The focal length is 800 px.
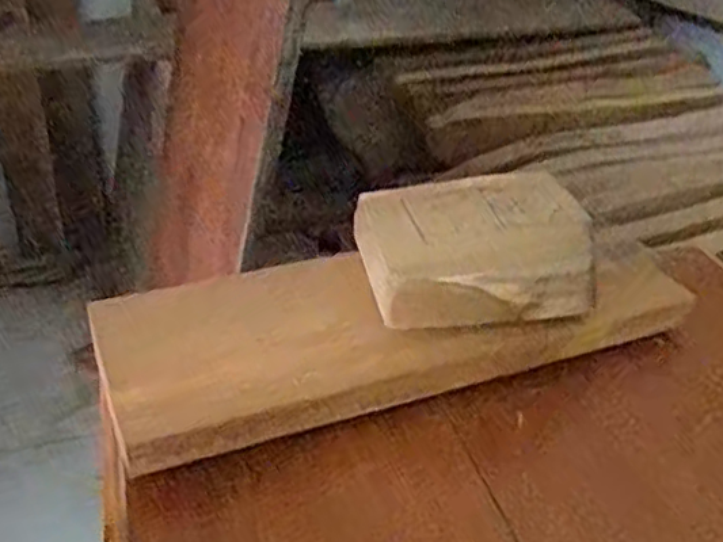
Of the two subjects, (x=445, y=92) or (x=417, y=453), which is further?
(x=445, y=92)

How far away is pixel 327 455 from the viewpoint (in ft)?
1.531

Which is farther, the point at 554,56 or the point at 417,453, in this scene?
the point at 554,56

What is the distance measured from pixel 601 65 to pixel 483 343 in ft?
3.286

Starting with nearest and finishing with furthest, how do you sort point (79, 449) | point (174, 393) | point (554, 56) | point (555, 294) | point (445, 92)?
point (174, 393) → point (555, 294) → point (79, 449) → point (445, 92) → point (554, 56)

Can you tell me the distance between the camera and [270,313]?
19.68 inches

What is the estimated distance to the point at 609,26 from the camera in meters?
1.369

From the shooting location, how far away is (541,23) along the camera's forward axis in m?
1.376

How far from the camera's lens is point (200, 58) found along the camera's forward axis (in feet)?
1.280

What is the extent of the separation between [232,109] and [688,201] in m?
0.693

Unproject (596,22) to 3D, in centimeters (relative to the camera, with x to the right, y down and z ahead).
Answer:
(39.9, -42.4, 136.5)

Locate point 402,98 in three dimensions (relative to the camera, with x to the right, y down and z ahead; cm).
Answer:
(6.0, -25.4, 117.1)

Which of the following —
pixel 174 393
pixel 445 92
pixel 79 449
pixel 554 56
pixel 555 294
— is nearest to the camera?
pixel 174 393

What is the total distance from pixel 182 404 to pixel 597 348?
27.3 cm

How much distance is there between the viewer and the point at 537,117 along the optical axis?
111.6cm

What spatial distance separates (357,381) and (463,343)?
7.0 centimetres

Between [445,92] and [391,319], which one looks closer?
[391,319]

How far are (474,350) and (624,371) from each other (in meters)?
0.112

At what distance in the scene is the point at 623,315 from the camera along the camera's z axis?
0.525 metres

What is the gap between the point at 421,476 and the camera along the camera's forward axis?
47.9cm

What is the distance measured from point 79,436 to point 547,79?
3.288 ft

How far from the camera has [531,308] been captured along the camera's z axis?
494 mm

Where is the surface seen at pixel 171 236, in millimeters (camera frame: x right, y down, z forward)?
(-136, -25, 567)
